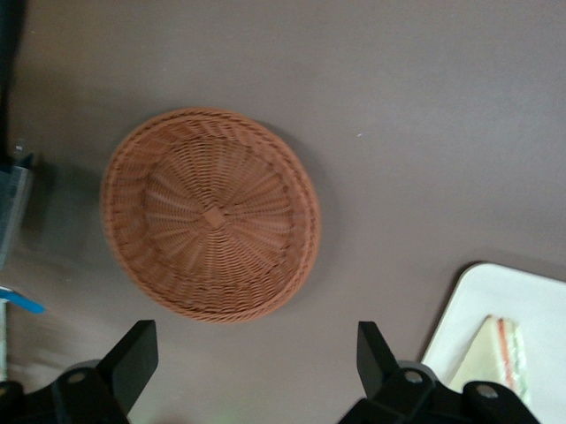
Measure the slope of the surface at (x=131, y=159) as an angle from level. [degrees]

around 59 degrees

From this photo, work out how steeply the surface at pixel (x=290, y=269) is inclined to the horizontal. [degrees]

around 61 degrees

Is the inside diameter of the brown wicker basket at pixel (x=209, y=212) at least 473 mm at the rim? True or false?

false

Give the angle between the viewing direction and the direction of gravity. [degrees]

around 18 degrees

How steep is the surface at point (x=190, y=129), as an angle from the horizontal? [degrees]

around 60 degrees

